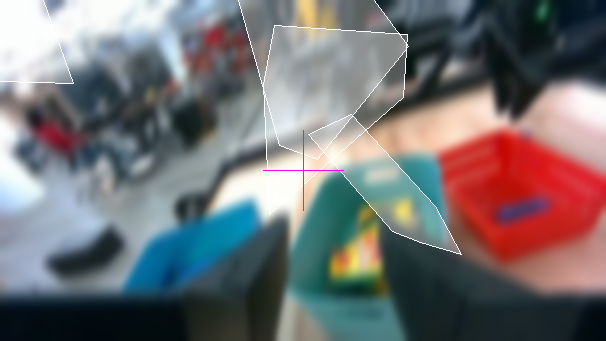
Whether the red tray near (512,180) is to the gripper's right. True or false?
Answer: True.
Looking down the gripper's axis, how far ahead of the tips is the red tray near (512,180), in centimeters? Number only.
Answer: 24.8
